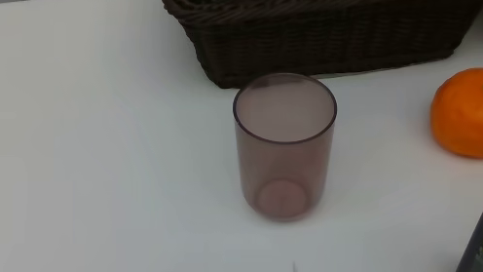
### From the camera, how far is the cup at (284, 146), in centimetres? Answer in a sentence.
Seen from the camera, the cup at (284, 146) lies at a depth of 37.7 cm.

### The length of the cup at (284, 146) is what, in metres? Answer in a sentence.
The true length of the cup at (284, 146), not its pixel size, is 0.112 m.

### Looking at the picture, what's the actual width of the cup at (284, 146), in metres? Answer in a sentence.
Measured across, the cup at (284, 146) comes to 0.064 m.

